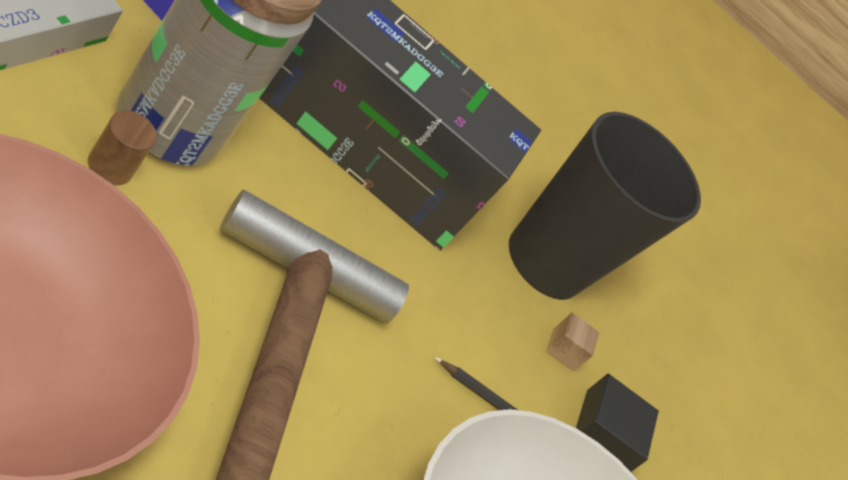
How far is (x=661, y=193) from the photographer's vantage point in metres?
0.856

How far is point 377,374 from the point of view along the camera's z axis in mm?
740

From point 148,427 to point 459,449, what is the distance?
17.2cm

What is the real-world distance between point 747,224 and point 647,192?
23.1 centimetres

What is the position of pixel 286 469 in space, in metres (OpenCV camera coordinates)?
(-0.070, 0.117, 0.667)

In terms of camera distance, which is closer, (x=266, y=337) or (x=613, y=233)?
(x=266, y=337)

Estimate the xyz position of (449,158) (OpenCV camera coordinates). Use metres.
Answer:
(0.015, -0.049, 0.792)

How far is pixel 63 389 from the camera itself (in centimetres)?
61.8

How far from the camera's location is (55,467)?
56.7 cm

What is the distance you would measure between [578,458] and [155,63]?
1.039 feet

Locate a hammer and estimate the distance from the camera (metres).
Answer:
[293, 322], 0.693 metres

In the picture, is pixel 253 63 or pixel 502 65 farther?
pixel 502 65

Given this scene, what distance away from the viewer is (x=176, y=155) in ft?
2.416

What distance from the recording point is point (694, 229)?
1014mm

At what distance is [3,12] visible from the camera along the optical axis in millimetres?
705

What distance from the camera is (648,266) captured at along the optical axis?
0.950 metres

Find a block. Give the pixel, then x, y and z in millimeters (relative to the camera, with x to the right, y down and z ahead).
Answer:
(572, 342), at (93, 64, 819)

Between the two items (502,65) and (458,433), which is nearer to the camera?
(458,433)

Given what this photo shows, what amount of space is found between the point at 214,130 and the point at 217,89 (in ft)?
0.112
